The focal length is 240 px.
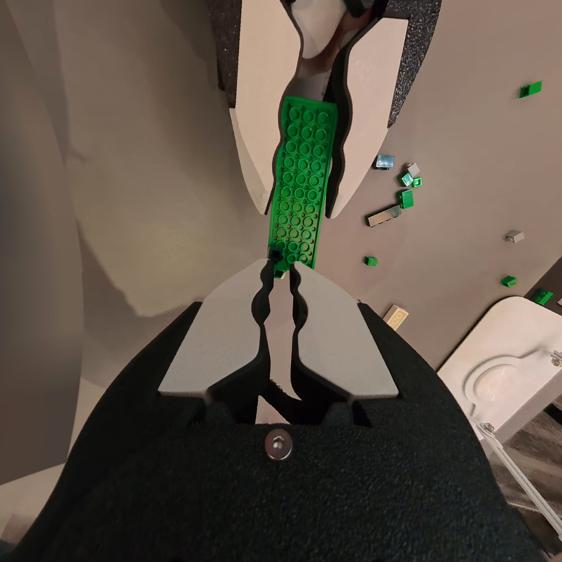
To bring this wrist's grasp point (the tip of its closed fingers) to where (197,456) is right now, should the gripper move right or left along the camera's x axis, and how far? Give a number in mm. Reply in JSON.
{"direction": "left", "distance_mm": 17}

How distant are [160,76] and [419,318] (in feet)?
1.136

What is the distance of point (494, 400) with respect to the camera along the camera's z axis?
338mm

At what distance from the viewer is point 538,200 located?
0.241 m

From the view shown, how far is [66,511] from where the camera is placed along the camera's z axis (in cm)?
4.3

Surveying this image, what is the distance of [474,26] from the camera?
0.607ft

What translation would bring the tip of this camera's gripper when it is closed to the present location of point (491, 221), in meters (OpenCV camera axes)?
(0.219, -0.053, 0.103)

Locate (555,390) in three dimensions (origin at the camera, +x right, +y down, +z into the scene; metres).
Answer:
(0.407, 0.163, 0.350)

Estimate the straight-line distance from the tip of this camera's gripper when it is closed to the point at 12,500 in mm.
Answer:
561

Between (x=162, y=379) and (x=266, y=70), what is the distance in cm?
13.1

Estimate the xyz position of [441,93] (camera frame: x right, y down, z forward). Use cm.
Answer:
(13.6, -15.9, 20.0)

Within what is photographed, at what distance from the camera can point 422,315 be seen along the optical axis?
0.932 ft

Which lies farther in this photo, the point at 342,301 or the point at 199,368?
the point at 342,301

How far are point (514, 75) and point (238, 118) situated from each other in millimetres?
252

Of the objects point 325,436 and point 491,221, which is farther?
point 491,221

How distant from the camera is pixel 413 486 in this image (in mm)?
44

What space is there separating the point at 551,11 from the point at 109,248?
42.0cm

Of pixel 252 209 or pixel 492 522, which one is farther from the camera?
pixel 252 209

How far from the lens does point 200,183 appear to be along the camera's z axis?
213 millimetres

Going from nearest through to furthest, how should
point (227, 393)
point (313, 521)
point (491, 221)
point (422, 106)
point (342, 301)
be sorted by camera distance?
point (313, 521) < point (227, 393) < point (342, 301) < point (422, 106) < point (491, 221)

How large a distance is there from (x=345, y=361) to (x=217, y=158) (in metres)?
0.203

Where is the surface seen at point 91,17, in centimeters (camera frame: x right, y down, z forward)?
(-13.4, -18.6, 16.7)

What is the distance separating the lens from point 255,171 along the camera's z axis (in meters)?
0.127

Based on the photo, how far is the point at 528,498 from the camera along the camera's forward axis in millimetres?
1766

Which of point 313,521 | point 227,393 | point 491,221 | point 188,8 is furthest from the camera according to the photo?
point 491,221

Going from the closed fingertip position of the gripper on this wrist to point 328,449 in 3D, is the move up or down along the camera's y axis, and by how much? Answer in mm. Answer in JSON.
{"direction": "down", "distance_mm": 44}

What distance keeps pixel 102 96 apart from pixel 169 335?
218 mm
